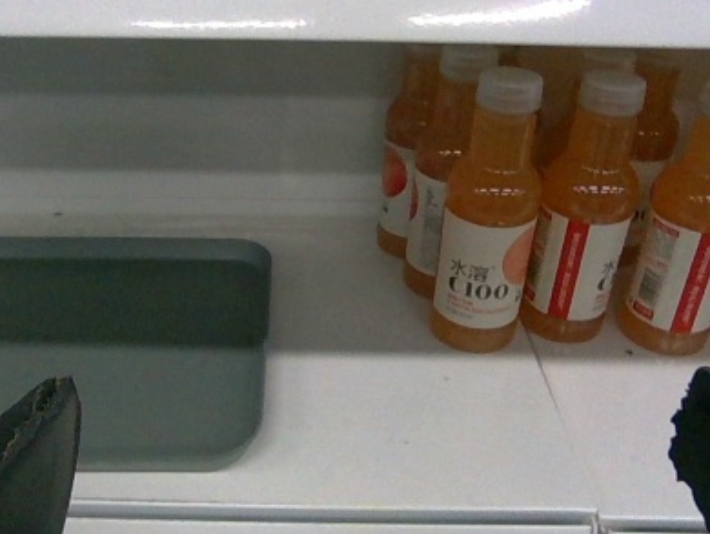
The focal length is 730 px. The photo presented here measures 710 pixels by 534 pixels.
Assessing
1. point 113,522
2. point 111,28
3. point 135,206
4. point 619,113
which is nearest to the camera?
point 111,28

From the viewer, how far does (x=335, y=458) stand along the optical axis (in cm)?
43.7

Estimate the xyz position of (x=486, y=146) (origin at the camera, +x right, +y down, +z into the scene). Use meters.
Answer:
(0.083, -0.077, 0.469)

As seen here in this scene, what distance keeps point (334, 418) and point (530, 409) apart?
5.08 inches

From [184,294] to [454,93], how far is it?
0.830 ft

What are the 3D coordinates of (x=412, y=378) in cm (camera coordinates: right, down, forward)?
(3.8, 7.5, 50.5)

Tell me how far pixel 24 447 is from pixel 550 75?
484 millimetres

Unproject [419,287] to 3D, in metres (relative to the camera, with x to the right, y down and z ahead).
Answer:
(0.050, 0.015, 0.581)

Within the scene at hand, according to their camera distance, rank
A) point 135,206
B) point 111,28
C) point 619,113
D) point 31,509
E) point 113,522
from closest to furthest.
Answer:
point 31,509 → point 111,28 → point 113,522 → point 619,113 → point 135,206

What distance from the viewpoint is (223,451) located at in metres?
0.428

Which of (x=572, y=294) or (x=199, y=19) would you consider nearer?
(x=199, y=19)

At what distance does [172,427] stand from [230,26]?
27.3 centimetres

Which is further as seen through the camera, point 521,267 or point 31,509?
point 521,267

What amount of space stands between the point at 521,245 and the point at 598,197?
6.1 centimetres

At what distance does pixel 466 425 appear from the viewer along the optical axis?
470 millimetres

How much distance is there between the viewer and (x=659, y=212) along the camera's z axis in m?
0.506

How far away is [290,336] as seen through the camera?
21.01 inches

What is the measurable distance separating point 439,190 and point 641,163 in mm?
147

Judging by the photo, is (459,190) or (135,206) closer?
(459,190)

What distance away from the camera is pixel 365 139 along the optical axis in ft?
2.116

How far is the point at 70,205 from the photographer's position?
0.663 metres

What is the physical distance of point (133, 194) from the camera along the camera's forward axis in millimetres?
659

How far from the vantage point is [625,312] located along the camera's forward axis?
557mm
